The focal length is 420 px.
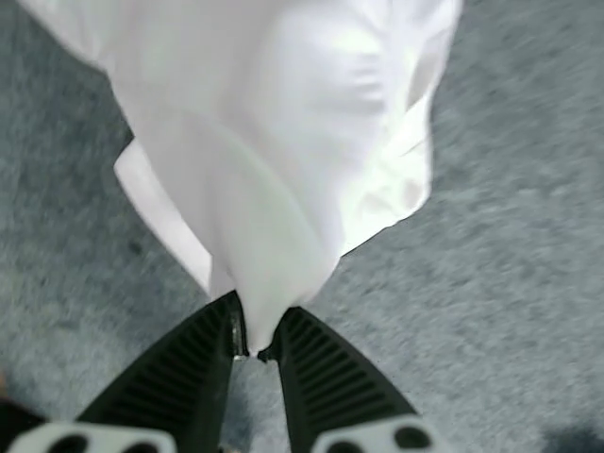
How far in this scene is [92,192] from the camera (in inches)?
8.85

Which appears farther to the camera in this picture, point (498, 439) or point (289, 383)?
point (498, 439)

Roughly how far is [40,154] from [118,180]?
1.60 inches

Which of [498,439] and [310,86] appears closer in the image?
[310,86]

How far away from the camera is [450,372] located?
26.1cm

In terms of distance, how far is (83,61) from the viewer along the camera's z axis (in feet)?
0.68

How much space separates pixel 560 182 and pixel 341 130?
0.13m

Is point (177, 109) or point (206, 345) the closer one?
point (206, 345)

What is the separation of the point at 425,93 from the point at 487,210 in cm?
7.5

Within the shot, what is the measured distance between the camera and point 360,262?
0.24 m

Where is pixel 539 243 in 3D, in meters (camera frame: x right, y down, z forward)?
(0.128, 0.009, 0.238)

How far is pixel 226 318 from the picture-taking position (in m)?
0.11

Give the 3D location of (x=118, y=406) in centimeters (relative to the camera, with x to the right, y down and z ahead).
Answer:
(-3.6, 3.4, 8.2)

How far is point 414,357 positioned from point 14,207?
239 mm

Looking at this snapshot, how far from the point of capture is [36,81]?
0.21 metres

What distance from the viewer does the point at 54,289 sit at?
0.24 m

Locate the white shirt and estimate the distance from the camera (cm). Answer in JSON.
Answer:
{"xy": [275, 142], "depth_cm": 17.5}

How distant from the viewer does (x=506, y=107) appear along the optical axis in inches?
8.57
